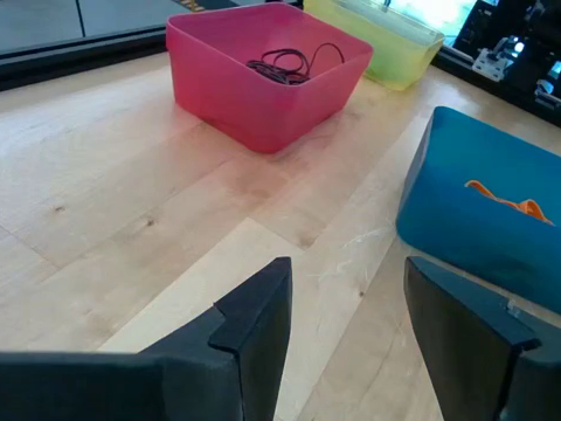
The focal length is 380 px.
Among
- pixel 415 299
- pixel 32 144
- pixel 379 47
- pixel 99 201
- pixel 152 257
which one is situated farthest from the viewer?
pixel 379 47

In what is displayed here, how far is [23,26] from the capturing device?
7.340ft

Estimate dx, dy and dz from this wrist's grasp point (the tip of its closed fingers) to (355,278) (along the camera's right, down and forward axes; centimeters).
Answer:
(3.0, 2.5, 13.7)

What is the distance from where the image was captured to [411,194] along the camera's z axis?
262 mm

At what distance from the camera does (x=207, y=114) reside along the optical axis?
32.8 centimetres

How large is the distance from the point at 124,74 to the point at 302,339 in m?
0.293

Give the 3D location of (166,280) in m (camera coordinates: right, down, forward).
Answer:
(-0.062, 0.038, 0.214)

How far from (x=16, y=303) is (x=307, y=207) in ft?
0.594

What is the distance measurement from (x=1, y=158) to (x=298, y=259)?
19.7 centimetres

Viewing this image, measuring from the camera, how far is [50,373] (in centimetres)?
3.7

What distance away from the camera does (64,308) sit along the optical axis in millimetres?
191

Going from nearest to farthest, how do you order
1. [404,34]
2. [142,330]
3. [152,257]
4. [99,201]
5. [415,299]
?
[415,299], [142,330], [152,257], [99,201], [404,34]

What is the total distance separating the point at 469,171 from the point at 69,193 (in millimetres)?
323

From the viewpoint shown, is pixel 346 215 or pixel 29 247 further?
pixel 346 215

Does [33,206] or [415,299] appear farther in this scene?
[33,206]

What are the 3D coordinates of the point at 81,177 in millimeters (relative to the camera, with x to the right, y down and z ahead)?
(-128, -21, 256)

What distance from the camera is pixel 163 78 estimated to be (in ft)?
1.217

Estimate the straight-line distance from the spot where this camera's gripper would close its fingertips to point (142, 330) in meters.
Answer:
0.127

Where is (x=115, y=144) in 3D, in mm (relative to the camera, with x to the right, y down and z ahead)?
(-119, -48, 286)

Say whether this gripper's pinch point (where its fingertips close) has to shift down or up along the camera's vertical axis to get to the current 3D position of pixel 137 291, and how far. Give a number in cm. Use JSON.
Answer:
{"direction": "down", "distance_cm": 2.3}

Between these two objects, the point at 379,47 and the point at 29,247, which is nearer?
the point at 29,247

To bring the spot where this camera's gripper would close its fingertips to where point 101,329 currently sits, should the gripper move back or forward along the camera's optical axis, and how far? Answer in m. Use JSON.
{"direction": "forward", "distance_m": 0.080}

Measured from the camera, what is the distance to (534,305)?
0.868 ft

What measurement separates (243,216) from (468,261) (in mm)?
167

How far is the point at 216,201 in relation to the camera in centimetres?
26.8

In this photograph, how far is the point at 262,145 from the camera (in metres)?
0.316

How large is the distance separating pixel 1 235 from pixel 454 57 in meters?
0.700
